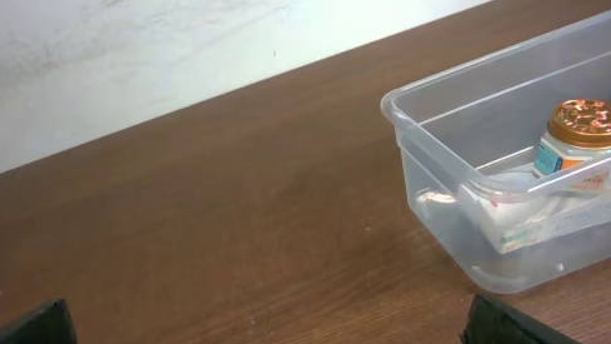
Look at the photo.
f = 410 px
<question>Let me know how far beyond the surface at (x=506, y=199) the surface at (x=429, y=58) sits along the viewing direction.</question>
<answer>Around 14.1 inches deeper.</answer>
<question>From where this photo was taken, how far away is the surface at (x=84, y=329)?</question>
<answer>Around 12.0 inches.</answer>
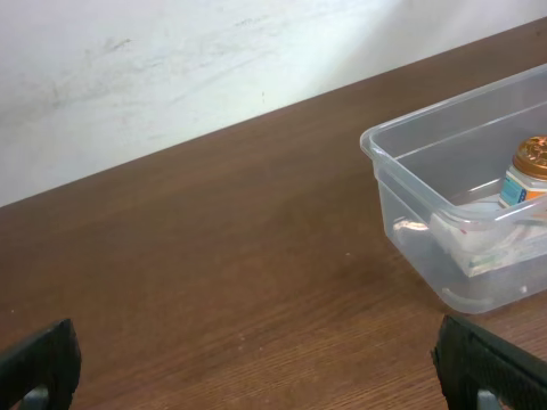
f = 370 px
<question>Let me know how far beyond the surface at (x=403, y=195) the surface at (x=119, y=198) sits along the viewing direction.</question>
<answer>Around 9.8 inches deeper.</answer>
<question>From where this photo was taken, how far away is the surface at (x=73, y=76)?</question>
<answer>Around 20.5 inches.</answer>
